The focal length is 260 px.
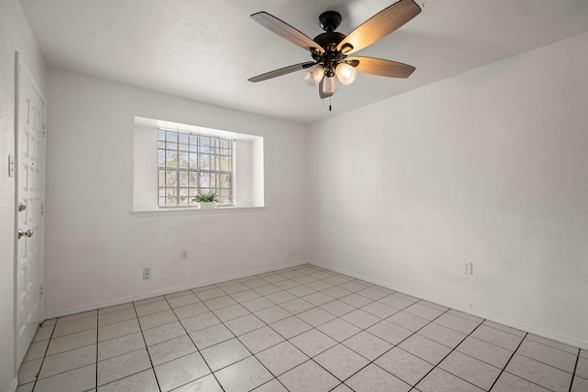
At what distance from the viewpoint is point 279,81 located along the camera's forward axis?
2924 millimetres

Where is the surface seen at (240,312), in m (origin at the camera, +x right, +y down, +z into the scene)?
(-0.57, 1.24, 2.78)

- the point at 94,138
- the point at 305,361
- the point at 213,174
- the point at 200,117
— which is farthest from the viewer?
the point at 213,174

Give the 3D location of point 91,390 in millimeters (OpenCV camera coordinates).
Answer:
(-1283, 1236, 1688)

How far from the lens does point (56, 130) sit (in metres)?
2.69

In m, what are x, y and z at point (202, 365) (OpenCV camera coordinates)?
(-0.67, 1.24, 1.93)

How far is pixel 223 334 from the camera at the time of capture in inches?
92.7

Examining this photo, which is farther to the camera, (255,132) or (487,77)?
(255,132)

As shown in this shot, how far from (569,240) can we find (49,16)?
4398mm

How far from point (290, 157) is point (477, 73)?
2.81 meters

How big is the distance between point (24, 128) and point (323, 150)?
3533 millimetres

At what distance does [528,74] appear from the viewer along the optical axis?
7.68ft

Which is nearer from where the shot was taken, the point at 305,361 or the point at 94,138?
the point at 305,361

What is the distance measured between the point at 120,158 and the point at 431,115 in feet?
11.9

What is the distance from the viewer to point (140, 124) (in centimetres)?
353

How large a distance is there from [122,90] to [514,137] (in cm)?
414

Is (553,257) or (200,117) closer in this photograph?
(553,257)

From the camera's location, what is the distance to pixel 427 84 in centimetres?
303

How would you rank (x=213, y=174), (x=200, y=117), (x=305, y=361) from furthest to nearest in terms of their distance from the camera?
1. (x=213, y=174)
2. (x=200, y=117)
3. (x=305, y=361)

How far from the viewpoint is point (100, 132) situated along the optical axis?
292 centimetres

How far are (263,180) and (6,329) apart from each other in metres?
3.14

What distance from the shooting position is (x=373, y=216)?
3677 millimetres

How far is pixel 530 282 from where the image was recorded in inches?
91.7
